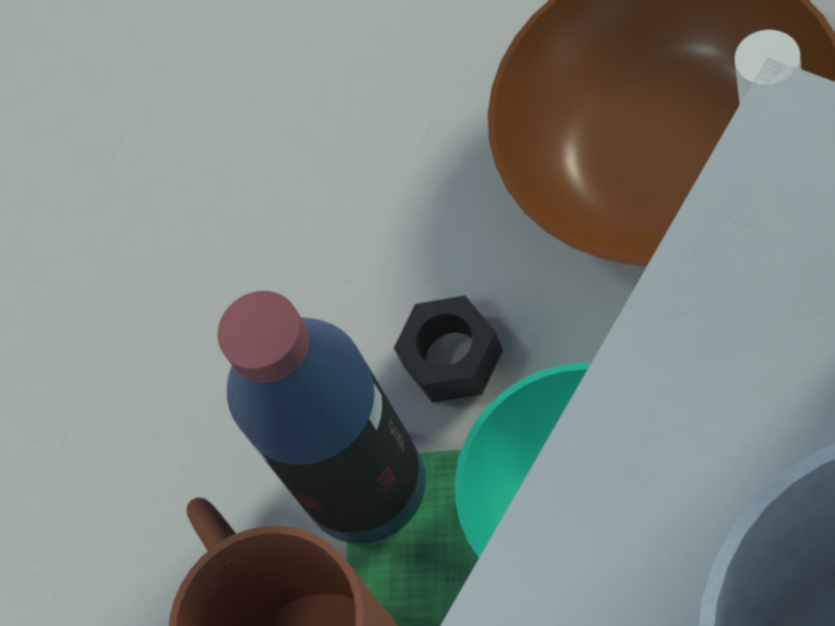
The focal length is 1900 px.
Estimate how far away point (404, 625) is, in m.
0.779
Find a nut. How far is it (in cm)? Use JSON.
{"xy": [437, 325], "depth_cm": 82.2}
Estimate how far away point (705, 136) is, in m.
0.841
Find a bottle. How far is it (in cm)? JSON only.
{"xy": [319, 419], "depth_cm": 69.2}
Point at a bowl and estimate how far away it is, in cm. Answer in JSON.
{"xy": [627, 109], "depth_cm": 85.5}
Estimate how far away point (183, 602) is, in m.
0.716
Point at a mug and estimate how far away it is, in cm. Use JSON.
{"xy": [270, 579], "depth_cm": 76.1}
